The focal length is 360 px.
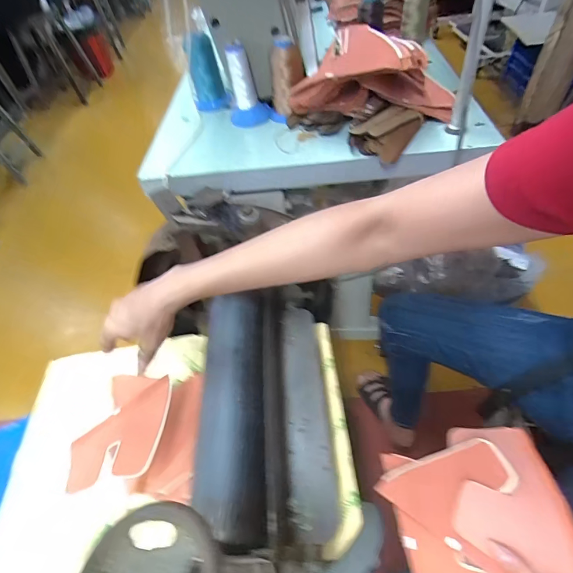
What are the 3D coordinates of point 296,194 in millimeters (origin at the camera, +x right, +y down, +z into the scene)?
(16, -153, 595)

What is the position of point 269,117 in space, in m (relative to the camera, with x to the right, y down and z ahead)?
(-0.028, -0.289, 0.608)

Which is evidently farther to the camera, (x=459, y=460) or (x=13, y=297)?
(x=13, y=297)

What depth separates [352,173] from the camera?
52.0 centimetres

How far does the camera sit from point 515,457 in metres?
0.362

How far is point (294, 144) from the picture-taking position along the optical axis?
0.546m

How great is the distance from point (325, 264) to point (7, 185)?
2.270 m

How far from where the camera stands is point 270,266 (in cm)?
34.2

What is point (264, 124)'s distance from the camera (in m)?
0.599

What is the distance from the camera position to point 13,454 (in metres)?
0.581

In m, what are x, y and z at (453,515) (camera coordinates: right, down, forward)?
(0.160, 0.219, 0.341)

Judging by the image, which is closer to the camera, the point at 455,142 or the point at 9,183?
the point at 455,142

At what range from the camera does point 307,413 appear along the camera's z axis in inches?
18.04

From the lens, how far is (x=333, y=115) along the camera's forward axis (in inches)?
21.38

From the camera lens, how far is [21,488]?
0.544 m

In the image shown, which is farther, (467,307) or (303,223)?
(467,307)

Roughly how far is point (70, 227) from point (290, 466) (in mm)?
2238

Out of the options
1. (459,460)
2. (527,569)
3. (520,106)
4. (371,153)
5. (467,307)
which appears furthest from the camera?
(520,106)

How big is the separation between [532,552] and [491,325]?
0.302 m

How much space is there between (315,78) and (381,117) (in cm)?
11.0

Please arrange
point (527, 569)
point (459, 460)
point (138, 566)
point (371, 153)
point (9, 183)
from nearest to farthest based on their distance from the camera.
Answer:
point (138, 566) → point (527, 569) → point (459, 460) → point (371, 153) → point (9, 183)

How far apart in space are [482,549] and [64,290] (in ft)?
5.801

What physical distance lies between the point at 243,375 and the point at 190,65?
21.38 inches
